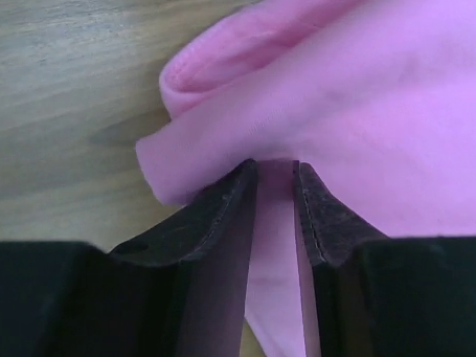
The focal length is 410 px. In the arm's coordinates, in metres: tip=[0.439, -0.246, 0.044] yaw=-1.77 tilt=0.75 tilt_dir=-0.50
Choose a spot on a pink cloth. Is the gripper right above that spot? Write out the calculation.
Pink cloth: at (450, 97)
Where the gripper would land: (269, 164)
Error right in the picture ~ 0.075 m
Error up in the picture ~ 0.022 m
Picture right, in the arm's axes = (cos(yaw), sin(yaw)) = (cos(-1.77), sin(-1.77)) = (-0.198, -0.980)
Picture up, in the arm's axes = (-sin(yaw), cos(yaw)) = (0.980, -0.198)
Move = error right * picture right + error up * picture up = 0.075 * (-0.198, -0.980) + 0.022 * (0.980, -0.198) = (0.007, -0.078) m
New position = tip + move = (0.439, -0.246) + (0.007, -0.078) = (0.446, -0.324) m
Length of the move = sqrt(0.007**2 + (-0.078)**2) = 0.078 m
Lined up (within 0.02 m)? 0.078 >= 0.02, so no
